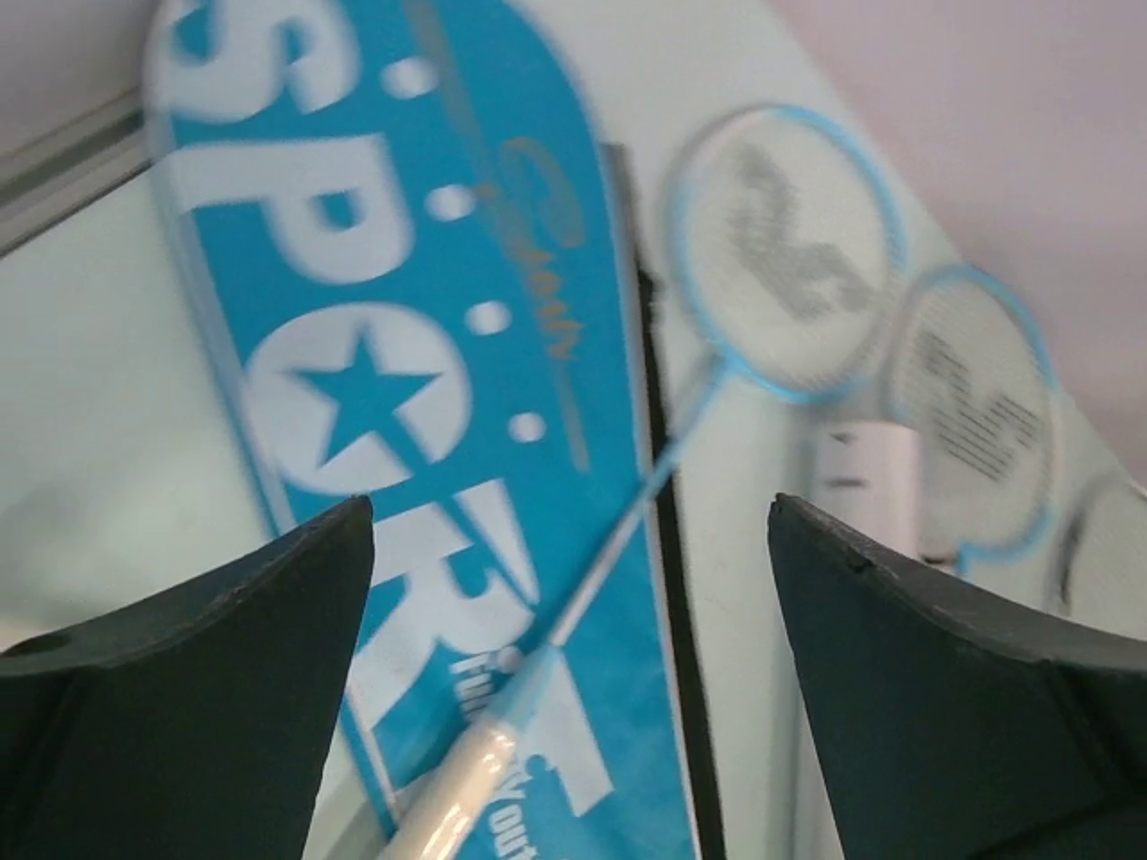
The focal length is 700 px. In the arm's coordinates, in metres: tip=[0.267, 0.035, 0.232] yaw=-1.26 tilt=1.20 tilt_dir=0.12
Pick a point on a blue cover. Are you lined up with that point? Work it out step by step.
Blue cover: at (413, 357)
Spot straight below the gripper: (388, 580)
Error right in the picture ~ 0.005 m
Error up in the picture ~ 0.111 m
Picture right, in the arm's axes = (cos(yaw), sin(yaw)) = (cos(-1.26), sin(-1.26)) = (0.306, -0.952)
Picture up, in the arm's axes = (-sin(yaw), cos(yaw)) = (0.952, 0.306)
Move = error right * picture right + error up * picture up = 0.005 * (0.306, -0.952) + 0.111 * (0.952, 0.306) = (0.107, 0.029) m
Target = tip + move = (0.267, 0.035) + (0.107, 0.029) = (0.374, 0.064) m
Distance to move = sqrt(0.107**2 + 0.029**2) = 0.111 m
Lined up (within 0.02 m)? 0.111 >= 0.02, so no
